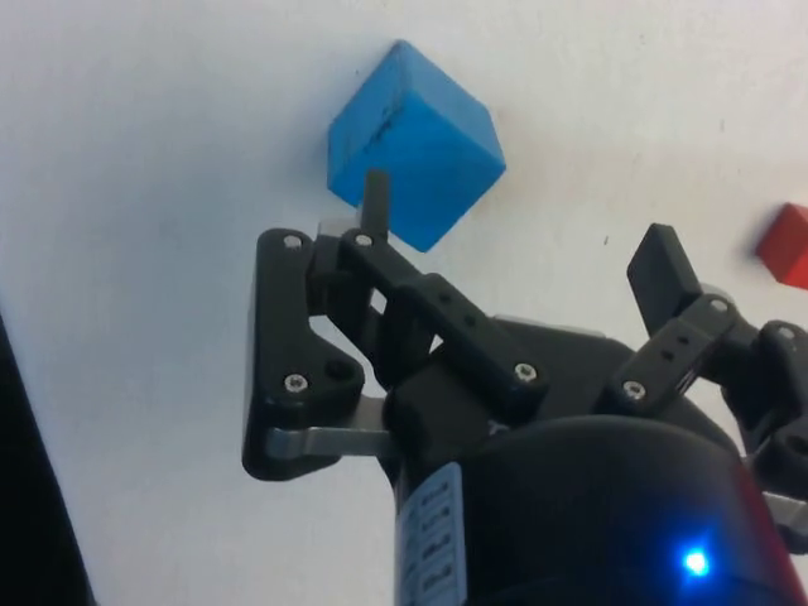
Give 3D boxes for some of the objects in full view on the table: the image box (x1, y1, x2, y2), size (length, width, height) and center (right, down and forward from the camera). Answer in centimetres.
blue block: [328, 42, 505, 251]; [5.1, 5.0, 5.3]; [0.4, -6.5, 30.7] cm

